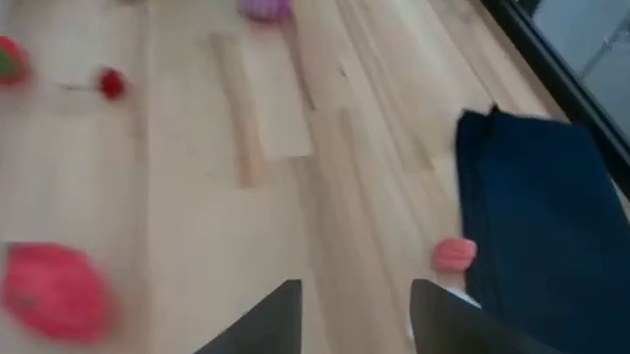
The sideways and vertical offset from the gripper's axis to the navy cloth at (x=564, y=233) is 168 millimetres to the right and 56 millimetres down.
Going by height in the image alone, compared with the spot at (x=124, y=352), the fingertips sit higher.
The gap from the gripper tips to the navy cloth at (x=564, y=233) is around 253 millimetres.
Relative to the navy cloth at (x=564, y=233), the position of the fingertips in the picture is lower.
